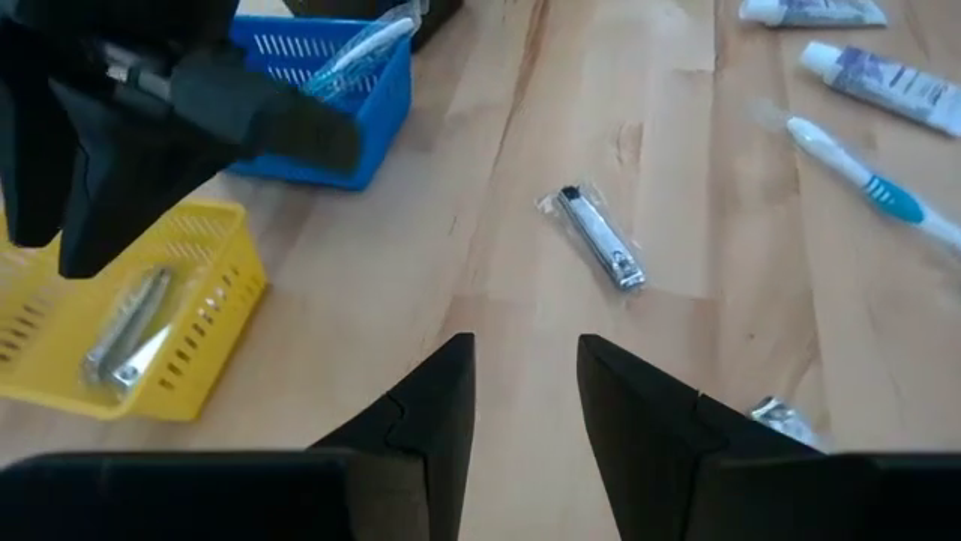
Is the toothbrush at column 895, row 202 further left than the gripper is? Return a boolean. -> false
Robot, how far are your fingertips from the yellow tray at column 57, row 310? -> 32.8 cm
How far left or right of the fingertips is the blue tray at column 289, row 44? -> left: 15.6 cm
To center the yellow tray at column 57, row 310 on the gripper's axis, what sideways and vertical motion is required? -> left: 27.2 cm, then down: 6.5 cm
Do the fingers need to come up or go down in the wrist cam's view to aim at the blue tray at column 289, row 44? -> up
